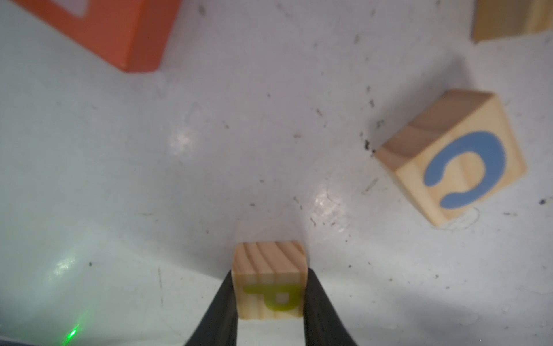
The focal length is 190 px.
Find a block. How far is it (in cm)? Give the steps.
Position in the image: (452, 157)
Edge pixels: (424, 110), (489, 196)
Size in pixels = sqrt((489 - 424)**2 + (196 - 110)**2) = 108 px
True size ~ 3.2 cm
Depth = focal length * true size / size in pixels = 190 * 3.2 / 108 = 5.6 cm
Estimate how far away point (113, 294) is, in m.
0.100
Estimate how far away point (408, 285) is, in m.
0.103
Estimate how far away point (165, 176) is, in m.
0.072
